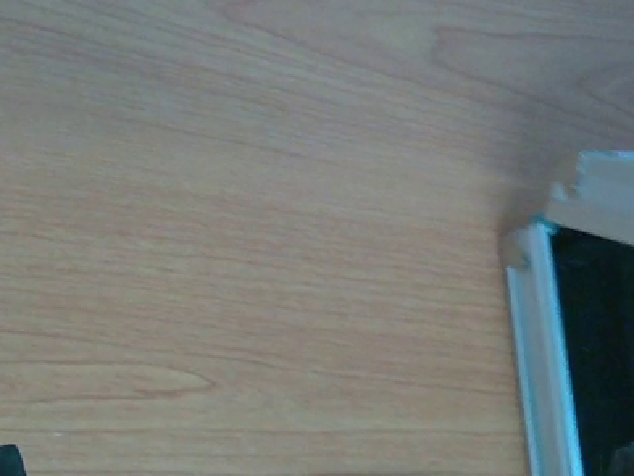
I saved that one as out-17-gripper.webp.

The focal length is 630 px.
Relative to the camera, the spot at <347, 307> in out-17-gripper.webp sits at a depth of 278 millimetres.
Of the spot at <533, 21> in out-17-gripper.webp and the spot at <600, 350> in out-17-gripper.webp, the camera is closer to the spot at <600, 350> in out-17-gripper.webp.
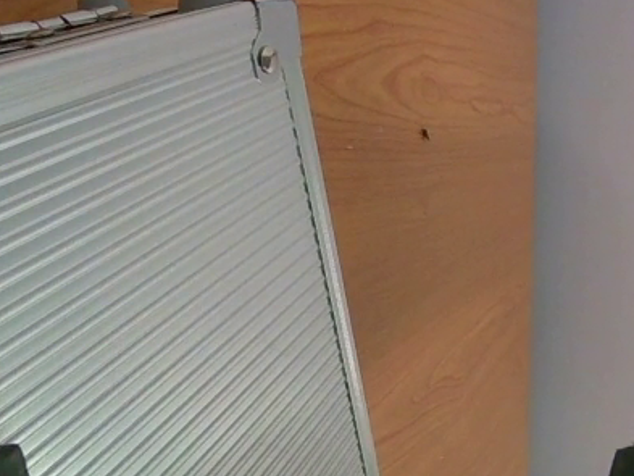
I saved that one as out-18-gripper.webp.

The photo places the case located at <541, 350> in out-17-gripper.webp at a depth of 279 millimetres.
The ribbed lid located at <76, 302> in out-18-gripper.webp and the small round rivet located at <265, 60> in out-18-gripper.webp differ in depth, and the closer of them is the ribbed lid.
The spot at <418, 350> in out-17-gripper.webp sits 285 millimetres from the camera.
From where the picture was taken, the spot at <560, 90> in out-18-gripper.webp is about 701 millimetres away.
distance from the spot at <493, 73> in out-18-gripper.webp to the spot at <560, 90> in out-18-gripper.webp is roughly 237 millimetres
